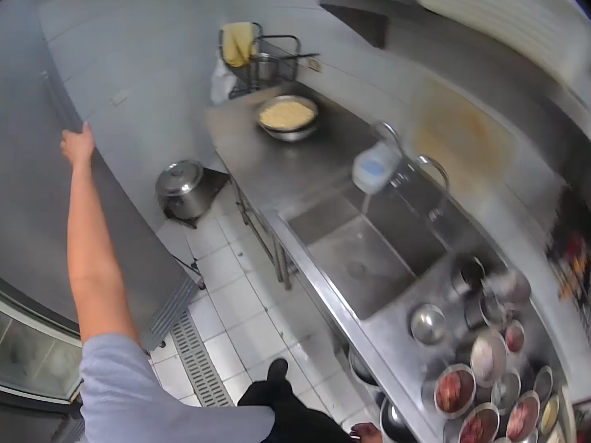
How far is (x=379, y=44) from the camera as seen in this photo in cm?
66.1

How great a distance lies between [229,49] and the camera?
113.8 cm

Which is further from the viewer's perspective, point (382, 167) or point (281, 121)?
point (281, 121)

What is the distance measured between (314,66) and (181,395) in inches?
75.47

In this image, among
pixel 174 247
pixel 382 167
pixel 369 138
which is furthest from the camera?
pixel 174 247

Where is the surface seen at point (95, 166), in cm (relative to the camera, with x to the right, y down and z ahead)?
(-57.5, -17.1, 53.2)

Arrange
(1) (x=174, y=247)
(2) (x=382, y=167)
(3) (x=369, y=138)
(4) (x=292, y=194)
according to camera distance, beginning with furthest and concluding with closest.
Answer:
(1) (x=174, y=247)
(3) (x=369, y=138)
(4) (x=292, y=194)
(2) (x=382, y=167)

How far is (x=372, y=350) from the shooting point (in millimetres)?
631

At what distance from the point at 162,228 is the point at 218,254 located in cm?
54.7

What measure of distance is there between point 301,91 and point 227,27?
0.607 meters

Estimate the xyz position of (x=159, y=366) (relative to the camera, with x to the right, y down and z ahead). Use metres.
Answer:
(-0.822, 0.893, 1.156)

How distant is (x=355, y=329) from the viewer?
67.6 cm

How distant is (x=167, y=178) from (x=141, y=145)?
350 millimetres

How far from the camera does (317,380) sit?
1.194 meters

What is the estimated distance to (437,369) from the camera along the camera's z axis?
572mm

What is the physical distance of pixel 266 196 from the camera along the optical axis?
102.9cm

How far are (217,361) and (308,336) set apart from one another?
0.563m

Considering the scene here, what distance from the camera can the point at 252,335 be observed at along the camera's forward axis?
1.364 meters

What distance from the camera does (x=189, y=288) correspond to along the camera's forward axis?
1.261 meters

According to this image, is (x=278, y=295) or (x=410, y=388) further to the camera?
(x=278, y=295)

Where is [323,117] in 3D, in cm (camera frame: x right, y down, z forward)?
(15.4, -55.4, 123.3)

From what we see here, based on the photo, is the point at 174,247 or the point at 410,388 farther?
the point at 174,247

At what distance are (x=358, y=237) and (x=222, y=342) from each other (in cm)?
100.2
